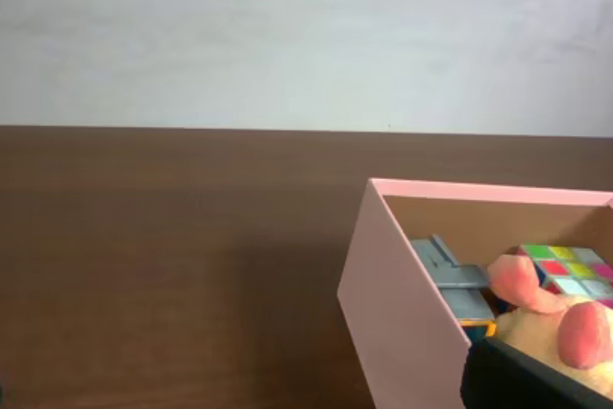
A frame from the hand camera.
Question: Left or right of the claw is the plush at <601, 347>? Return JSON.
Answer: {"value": "right"}

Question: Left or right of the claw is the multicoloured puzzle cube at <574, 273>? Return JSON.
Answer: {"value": "right"}

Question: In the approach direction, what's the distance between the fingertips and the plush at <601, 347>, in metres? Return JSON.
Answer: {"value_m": 0.100}

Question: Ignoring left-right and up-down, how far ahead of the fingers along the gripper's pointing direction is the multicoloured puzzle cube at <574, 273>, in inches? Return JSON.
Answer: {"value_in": 8.1}

